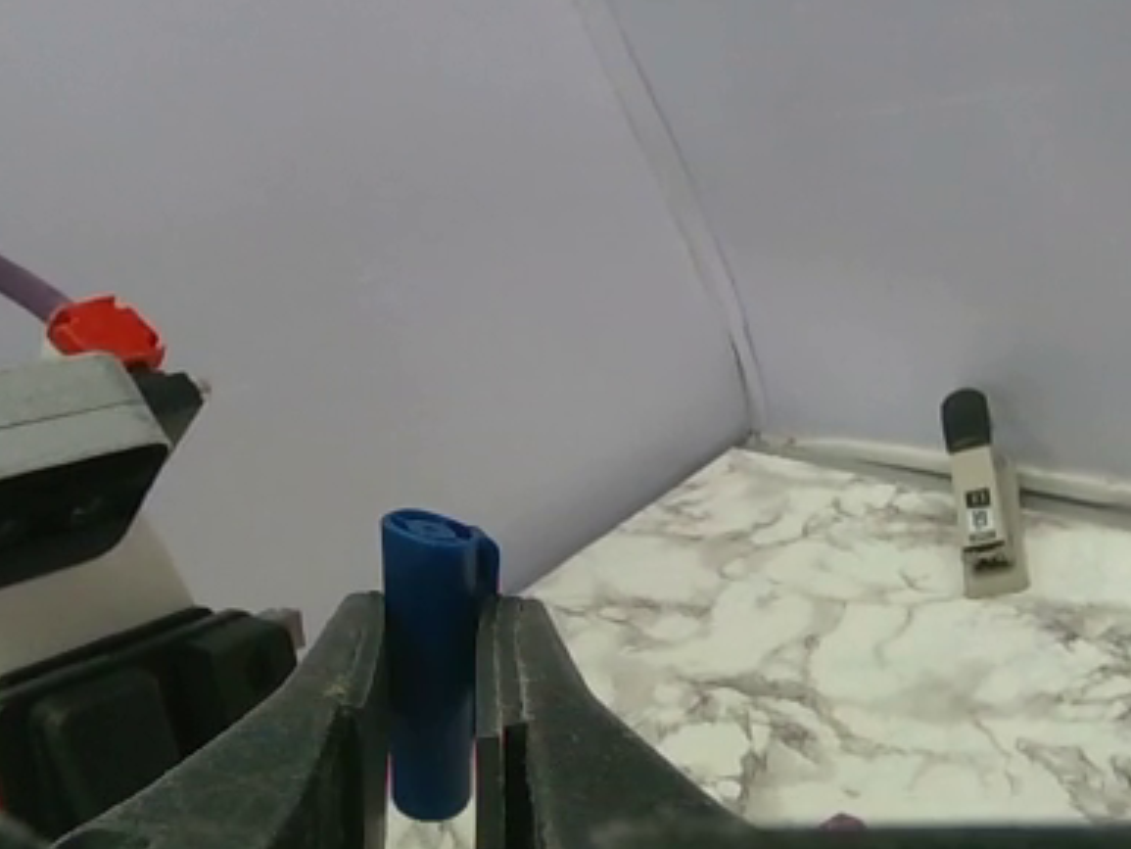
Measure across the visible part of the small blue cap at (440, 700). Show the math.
Real size ~ 4.2 cm
Edges: (440, 515), (440, 821)
Apparent size = 821 - 515 = 306 px
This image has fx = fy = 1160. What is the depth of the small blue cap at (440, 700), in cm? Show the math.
Distance from the camera = focal length * real size / apparent size = 1160 * 4.2 / 306 = 15.9 cm
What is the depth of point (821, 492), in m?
0.81
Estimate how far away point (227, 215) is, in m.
0.75
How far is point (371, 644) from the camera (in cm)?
12.1
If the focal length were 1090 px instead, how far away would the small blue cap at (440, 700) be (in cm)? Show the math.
Distance from the camera = focal length * real size / apparent size = 1090 * 4.2 / 306 = 15.0 cm
